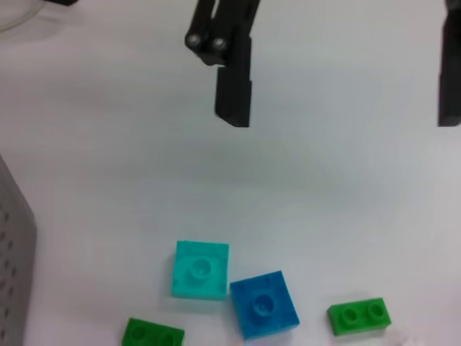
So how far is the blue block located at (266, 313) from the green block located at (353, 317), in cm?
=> 4.9 centimetres
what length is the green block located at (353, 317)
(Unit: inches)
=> 1.2 inches
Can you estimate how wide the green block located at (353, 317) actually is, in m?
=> 0.016 metres
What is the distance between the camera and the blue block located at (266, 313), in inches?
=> 9.6 inches
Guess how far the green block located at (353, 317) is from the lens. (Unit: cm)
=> 24.7 centimetres
